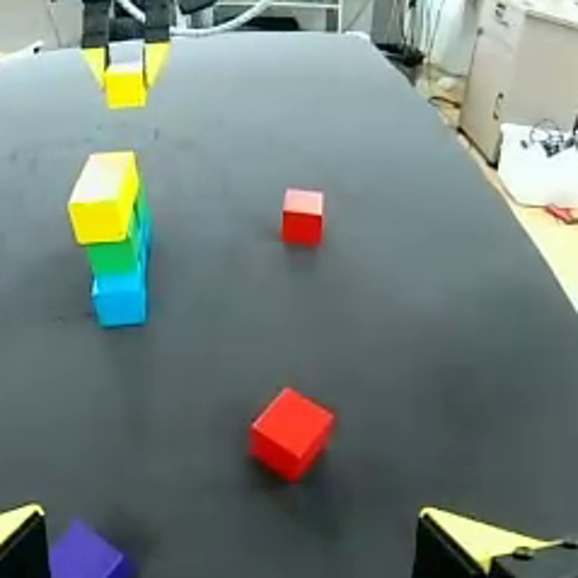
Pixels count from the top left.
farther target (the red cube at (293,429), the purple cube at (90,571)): red cube
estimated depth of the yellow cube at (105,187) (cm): 29
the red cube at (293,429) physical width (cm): 4
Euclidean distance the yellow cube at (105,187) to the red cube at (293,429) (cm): 18
